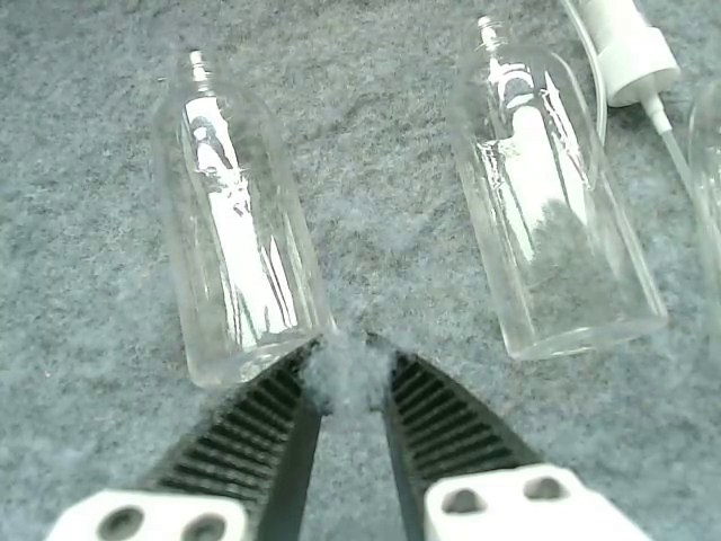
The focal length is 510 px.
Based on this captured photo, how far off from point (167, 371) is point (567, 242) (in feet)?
0.457

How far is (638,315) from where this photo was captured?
16.0 cm

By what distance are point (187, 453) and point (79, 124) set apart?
17.0 cm

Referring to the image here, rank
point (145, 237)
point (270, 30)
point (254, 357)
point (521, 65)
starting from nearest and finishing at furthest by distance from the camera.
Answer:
point (254, 357) → point (521, 65) → point (145, 237) → point (270, 30)

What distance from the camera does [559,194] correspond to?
156 mm

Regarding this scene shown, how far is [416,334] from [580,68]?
12.1 cm

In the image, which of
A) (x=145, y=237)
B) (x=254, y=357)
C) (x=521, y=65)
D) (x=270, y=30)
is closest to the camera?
(x=254, y=357)

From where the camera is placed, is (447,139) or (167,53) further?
(167,53)

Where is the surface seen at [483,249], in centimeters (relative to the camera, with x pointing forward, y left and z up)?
(17.2, -4.2, 0.7)

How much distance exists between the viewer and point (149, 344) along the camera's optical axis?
0.561ft

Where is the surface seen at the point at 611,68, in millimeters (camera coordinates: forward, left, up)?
(179, -88, 71)

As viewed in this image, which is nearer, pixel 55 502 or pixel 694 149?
pixel 55 502

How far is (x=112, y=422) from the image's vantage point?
163 millimetres

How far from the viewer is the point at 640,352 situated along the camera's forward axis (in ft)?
0.513

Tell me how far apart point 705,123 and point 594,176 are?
0.161 ft

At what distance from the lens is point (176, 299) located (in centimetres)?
17.6

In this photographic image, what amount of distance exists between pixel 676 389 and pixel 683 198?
0.064 m

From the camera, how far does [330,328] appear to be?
0.164 meters

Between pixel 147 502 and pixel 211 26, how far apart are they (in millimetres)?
201

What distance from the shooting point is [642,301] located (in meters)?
0.161

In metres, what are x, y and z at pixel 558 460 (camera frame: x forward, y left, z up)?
(0.148, -0.058, -0.055)

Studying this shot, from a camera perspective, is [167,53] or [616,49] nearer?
[616,49]

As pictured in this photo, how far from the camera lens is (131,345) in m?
0.171
